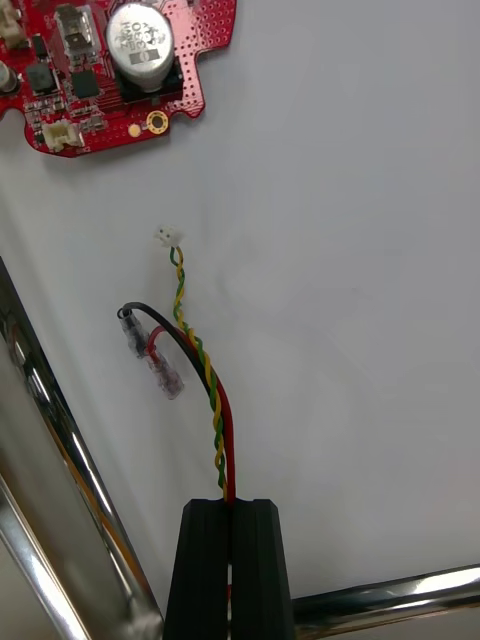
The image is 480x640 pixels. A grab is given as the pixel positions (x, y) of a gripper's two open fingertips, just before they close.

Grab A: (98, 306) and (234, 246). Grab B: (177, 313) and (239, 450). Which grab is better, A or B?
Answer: B

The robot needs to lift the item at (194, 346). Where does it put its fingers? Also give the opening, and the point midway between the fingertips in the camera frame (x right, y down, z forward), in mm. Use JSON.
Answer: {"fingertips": [[174, 389], [255, 355]], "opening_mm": 30, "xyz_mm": [-6, 18, 133]}

